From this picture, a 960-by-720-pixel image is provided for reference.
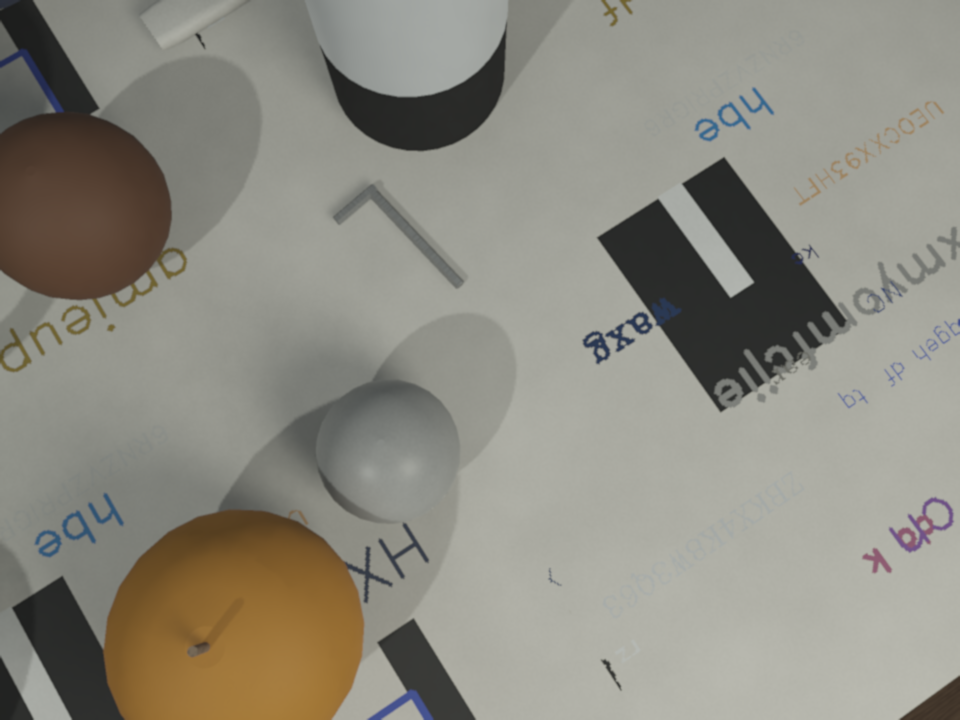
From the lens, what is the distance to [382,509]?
265 mm

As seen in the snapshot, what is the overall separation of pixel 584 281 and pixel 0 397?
7.64 inches

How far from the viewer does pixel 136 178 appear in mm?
275

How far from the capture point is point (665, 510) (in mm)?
298

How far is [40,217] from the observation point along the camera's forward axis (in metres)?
0.261

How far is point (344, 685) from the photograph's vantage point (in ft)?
0.820

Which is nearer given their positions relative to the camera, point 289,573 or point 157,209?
point 289,573

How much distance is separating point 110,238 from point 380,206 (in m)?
0.087

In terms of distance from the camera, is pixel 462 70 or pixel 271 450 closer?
pixel 462 70

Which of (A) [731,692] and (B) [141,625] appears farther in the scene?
(A) [731,692]

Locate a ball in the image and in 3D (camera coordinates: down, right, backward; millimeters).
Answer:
(388, 451), at (25, -25, -259)

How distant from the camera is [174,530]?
0.256m

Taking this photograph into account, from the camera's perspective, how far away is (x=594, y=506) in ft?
0.979

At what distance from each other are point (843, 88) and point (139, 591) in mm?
275

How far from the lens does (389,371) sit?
0.307 meters

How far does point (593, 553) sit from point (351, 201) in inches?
5.51

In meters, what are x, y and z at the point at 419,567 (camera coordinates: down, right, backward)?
(0.065, -0.019, -0.295)

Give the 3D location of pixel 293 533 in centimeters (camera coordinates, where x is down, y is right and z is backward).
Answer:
(4.7, -5.0, -25.4)
